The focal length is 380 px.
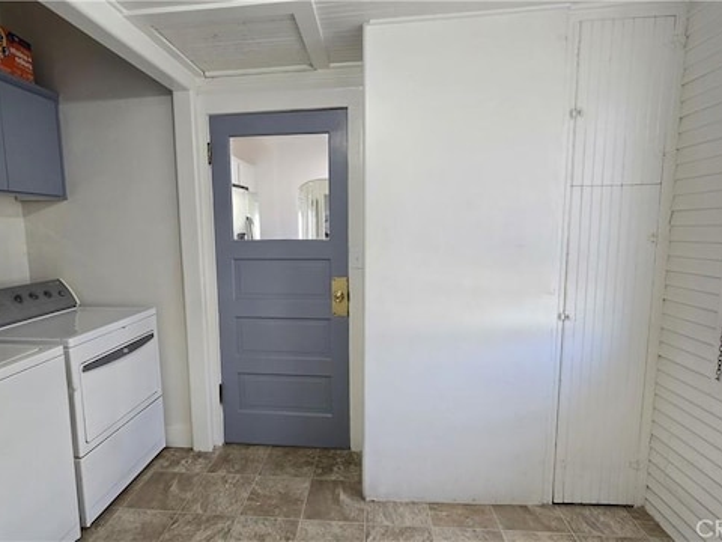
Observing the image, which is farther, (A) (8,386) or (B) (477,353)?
(B) (477,353)

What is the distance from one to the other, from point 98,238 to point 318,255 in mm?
1338

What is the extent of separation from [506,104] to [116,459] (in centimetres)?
251

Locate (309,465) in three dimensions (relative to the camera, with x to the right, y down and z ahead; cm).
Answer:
(-31, 113, 220)

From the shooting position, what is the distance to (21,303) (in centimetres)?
184

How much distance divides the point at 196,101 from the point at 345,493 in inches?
90.6

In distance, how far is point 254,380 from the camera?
7.72 ft

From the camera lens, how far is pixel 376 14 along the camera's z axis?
1.65 m

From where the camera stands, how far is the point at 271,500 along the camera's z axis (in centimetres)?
191

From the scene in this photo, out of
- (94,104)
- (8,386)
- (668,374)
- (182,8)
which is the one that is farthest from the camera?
(94,104)

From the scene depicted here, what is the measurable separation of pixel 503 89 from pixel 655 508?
202 cm

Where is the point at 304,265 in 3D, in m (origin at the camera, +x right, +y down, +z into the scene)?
(-0.35, -0.03, 2.26)

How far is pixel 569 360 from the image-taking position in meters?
1.87

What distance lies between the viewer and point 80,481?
63.5 inches

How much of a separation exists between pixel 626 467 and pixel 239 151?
2.60 m

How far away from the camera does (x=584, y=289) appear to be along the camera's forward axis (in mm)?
1829

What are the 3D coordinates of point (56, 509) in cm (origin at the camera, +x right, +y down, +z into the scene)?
(-126, 98, 148)

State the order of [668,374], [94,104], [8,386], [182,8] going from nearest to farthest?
[8,386] < [182,8] < [668,374] < [94,104]

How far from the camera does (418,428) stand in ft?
6.23

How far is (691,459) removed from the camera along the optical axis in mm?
1672

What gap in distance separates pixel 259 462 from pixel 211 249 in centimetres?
130

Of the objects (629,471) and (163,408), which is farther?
(163,408)
